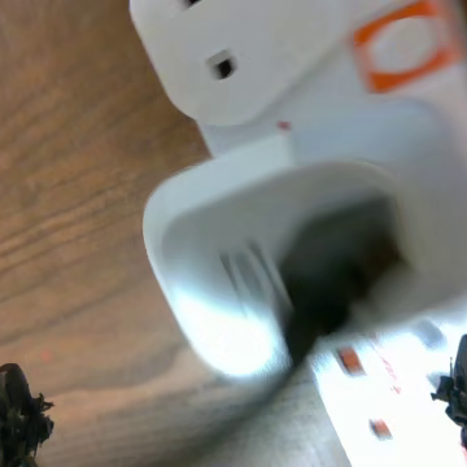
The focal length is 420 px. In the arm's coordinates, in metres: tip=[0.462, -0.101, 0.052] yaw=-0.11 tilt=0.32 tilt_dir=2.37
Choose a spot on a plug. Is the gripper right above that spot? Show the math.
Plug: pixel (234, 49)
Where the gripper would land: (230, 374)
Offset right in the picture ≈ -0.005 m
Offset up in the picture ≈ 0.075 m
Picture right, in the arm's axes = (cos(yaw), sin(yaw)) = (cos(-0.11), sin(-0.11)) = (0.994, -0.110)
Picture up, in the arm's axes = (-sin(yaw), cos(yaw)) = (0.110, 0.994)
Move = offset right × picture right + offset up × picture up = -0.005 × (0.994, -0.110) + 0.075 × (0.110, 0.994) = (0.003, 0.075) m
Target = tip + move = (0.462, -0.101) + (0.003, 0.075) = (0.465, -0.026) m
Length of the move = √(0.003² + 0.075²) = 0.075 m
Lined up (within 0.02 m)? 0.075 ≥ 0.02, so no
